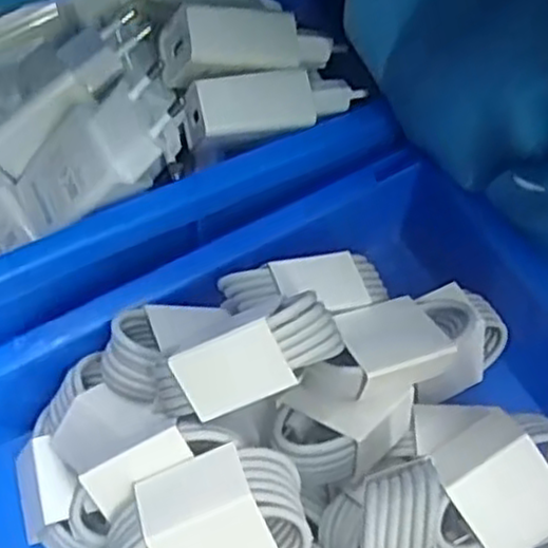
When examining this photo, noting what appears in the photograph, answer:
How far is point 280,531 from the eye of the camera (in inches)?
9.55

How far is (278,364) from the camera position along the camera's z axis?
0.245 m

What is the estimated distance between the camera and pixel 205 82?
31.0 cm

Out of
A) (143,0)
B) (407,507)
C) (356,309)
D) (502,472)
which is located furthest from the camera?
(143,0)

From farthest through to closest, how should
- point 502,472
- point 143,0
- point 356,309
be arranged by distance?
point 143,0, point 356,309, point 502,472

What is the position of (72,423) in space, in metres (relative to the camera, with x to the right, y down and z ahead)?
(-0.076, 0.057, 0.294)

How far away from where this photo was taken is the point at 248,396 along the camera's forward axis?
0.812ft

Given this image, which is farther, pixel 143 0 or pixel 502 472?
pixel 143 0

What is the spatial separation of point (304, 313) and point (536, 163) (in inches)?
3.76

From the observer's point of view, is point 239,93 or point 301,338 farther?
point 239,93

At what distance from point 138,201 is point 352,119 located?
96 millimetres

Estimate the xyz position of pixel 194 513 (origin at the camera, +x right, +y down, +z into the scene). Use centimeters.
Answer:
(-2.5, 7.5, 23.9)

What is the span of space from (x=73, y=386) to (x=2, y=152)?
9.8cm

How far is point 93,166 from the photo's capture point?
295 millimetres

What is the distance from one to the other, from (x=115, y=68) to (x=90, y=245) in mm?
78

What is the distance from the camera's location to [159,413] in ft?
0.958

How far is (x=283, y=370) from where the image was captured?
245 mm

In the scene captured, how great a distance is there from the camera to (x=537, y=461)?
0.883 feet

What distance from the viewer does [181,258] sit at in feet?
1.058

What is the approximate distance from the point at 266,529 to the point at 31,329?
12.5 centimetres

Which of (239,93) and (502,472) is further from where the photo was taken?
(239,93)

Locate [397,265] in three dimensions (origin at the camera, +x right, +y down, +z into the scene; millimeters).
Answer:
(63, -4, 394)

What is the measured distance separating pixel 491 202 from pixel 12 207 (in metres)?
0.196
